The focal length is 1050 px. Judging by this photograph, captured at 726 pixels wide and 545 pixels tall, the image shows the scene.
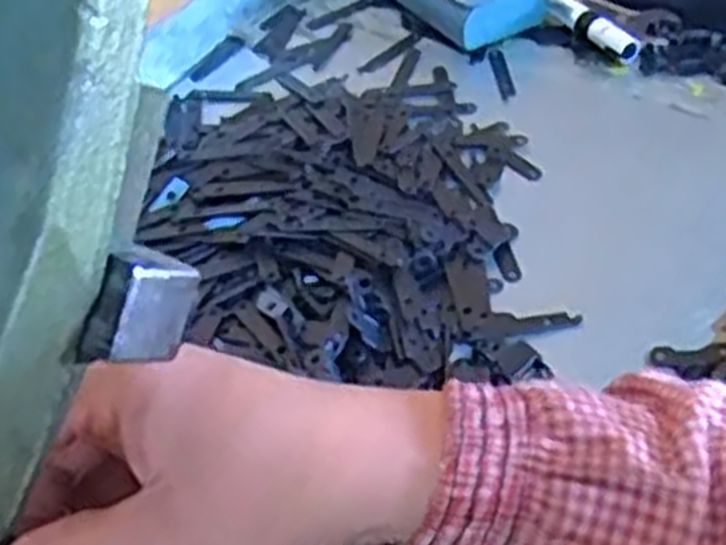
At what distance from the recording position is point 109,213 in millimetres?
203

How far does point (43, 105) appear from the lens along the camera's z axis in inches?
7.65

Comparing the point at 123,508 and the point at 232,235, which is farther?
the point at 232,235

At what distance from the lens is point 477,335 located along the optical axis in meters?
0.451

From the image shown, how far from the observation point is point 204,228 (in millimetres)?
513

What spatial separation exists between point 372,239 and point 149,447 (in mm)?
212

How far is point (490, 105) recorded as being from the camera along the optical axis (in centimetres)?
57.6

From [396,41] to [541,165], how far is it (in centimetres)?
15.9

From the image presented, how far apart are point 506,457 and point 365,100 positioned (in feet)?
1.076

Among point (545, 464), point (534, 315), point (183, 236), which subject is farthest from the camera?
point (183, 236)

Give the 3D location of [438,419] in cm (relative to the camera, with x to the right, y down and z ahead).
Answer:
(2.2, 4.1, 29.8)

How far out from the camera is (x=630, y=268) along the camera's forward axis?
47.4 centimetres

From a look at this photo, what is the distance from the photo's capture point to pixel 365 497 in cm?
29.3

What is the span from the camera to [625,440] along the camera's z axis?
292 mm

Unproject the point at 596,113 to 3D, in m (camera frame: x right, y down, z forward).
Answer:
(0.126, -0.086, 0.564)

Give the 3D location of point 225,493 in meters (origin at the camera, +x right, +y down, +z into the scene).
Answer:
(-0.038, 0.061, 0.295)

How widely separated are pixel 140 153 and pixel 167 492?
122 mm

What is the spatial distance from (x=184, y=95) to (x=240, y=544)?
0.374 meters

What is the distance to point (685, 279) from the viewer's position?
1.535 ft

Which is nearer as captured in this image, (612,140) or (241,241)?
(241,241)

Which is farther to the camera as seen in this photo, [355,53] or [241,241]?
[355,53]

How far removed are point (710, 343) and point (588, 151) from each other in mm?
143

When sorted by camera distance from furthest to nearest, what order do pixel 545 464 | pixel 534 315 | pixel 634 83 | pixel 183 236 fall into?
pixel 634 83
pixel 183 236
pixel 534 315
pixel 545 464
